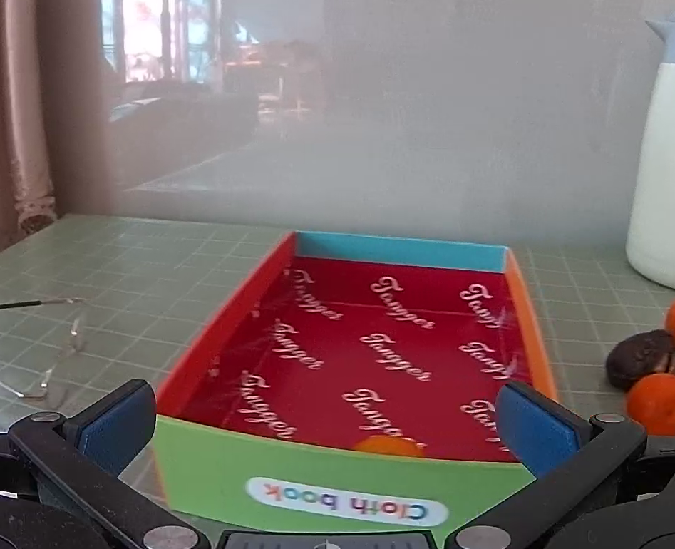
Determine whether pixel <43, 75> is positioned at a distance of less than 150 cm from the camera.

Yes

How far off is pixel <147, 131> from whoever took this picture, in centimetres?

62.6

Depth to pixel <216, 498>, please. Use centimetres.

20.0

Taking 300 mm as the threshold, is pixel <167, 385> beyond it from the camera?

No

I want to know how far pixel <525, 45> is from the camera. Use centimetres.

49.3

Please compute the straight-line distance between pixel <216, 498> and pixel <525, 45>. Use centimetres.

50.3

